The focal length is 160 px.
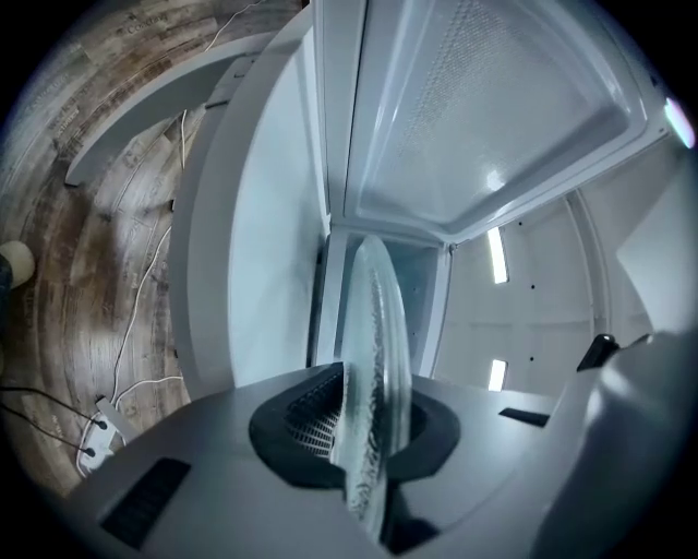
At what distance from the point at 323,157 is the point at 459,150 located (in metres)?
0.119

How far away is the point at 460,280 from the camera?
11.052 ft

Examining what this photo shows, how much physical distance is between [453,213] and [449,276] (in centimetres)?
13.7

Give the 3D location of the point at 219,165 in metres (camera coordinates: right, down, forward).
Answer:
(-0.051, -0.045, 0.047)

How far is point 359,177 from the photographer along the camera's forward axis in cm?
15.3

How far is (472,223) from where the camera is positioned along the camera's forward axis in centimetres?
19.3

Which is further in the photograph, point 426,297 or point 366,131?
point 426,297

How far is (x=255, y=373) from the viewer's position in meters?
0.097

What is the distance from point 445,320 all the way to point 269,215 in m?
0.332

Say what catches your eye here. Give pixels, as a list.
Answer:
- plate (373,359)

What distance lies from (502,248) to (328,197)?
2.551 metres

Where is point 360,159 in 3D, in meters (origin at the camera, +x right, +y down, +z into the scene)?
(0.010, -0.109, 0.128)

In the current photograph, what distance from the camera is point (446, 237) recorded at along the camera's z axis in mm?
253

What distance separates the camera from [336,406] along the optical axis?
0.306 feet

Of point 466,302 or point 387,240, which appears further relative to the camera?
point 466,302

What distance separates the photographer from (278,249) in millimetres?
116

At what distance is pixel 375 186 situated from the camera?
172 millimetres

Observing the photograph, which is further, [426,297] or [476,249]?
[476,249]
